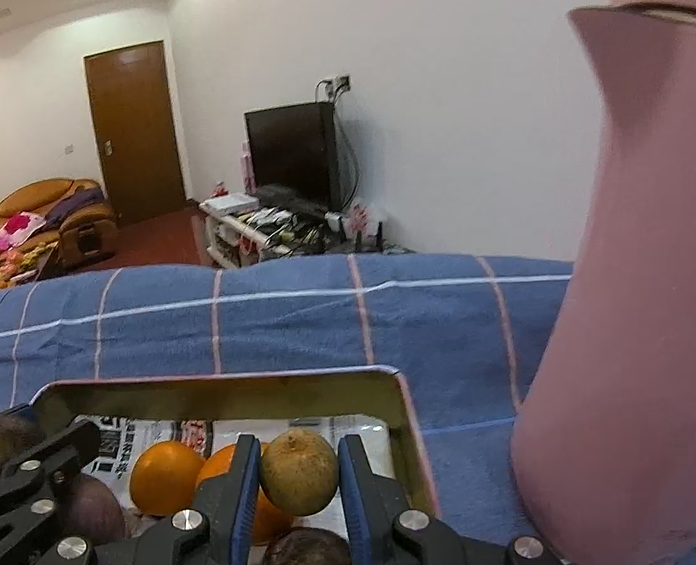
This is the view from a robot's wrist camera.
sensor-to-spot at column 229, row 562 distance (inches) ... 2
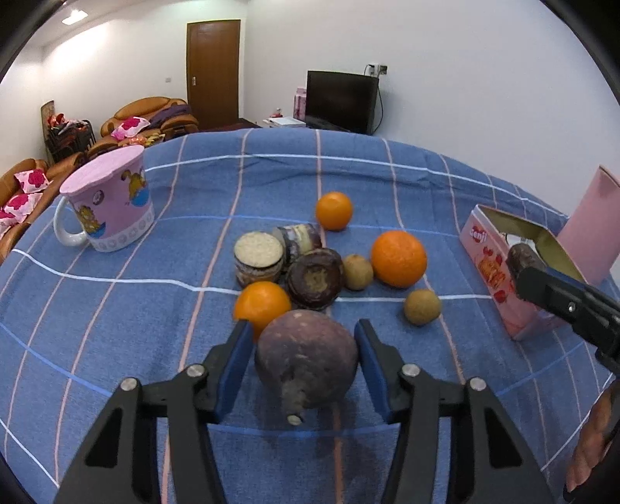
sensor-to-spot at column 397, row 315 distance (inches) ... 6
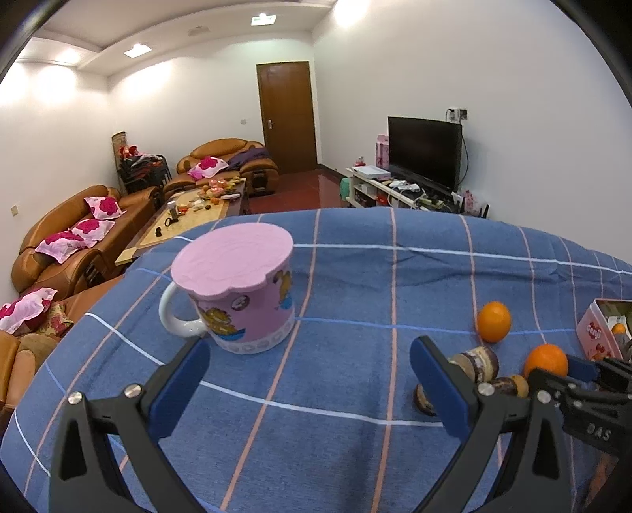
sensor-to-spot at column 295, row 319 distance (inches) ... 9
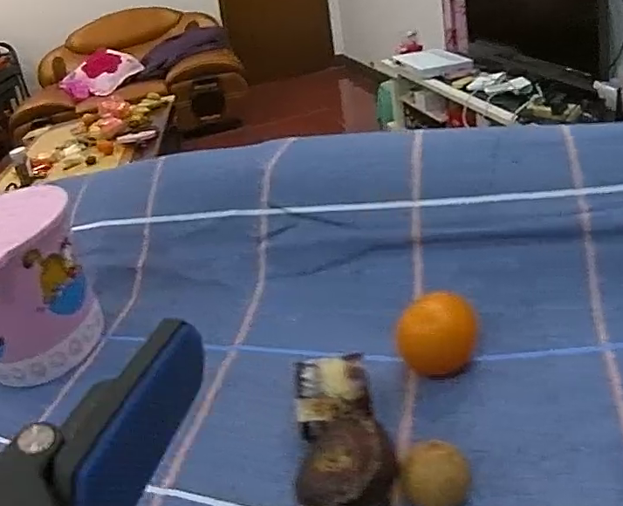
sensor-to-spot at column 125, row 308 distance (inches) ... 13
